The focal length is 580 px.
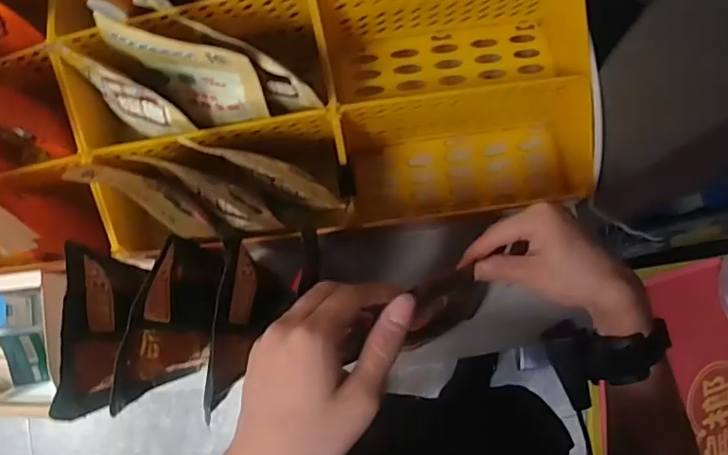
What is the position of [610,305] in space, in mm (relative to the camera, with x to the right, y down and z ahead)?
(189, 57, 408)

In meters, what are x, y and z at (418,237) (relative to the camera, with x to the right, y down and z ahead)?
(0.061, 0.012, 0.653)

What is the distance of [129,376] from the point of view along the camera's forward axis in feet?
1.518

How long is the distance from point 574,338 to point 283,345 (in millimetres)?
251

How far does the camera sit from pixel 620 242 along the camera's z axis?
52.32 inches

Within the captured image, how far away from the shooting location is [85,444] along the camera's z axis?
148.4cm

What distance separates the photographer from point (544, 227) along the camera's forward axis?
429 millimetres

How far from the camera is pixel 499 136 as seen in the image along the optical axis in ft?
2.193

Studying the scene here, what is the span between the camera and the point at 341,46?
1.946ft

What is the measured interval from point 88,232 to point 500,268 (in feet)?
1.359

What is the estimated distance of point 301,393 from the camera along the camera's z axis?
0.989 feet

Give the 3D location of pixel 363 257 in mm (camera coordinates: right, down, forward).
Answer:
(0, 33, 651)

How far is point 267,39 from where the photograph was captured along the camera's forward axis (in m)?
0.573

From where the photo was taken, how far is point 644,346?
0.395 metres
